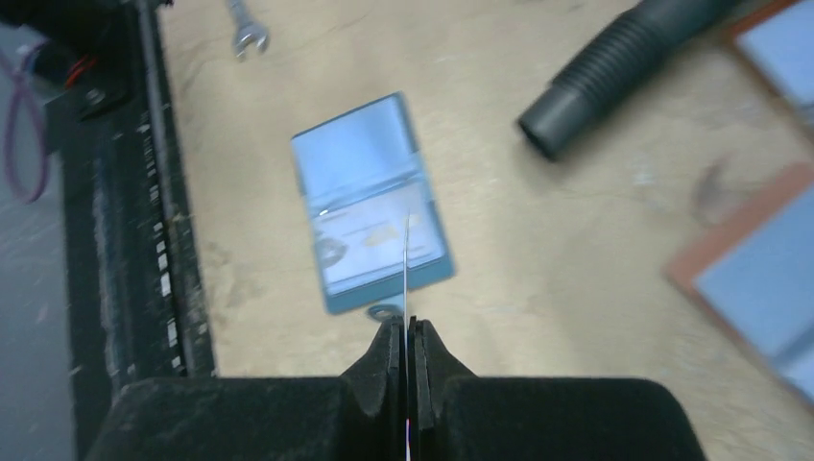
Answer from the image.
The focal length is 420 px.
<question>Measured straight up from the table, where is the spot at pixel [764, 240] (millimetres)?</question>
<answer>22 mm</answer>
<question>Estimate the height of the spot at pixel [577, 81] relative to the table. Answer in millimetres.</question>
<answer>42 mm</answer>
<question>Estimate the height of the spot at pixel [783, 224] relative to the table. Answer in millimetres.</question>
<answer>22 mm</answer>
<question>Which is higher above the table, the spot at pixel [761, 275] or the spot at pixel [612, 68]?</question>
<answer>the spot at pixel [612, 68]</answer>
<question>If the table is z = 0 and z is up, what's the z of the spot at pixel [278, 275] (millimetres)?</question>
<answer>0 mm</answer>
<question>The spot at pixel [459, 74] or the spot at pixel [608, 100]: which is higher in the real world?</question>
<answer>the spot at pixel [608, 100]</answer>
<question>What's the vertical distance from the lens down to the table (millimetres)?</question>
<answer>297 mm</answer>
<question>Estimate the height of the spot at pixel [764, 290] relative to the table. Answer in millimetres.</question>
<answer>17 mm</answer>
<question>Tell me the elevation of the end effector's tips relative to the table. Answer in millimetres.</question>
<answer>153 mm</answer>
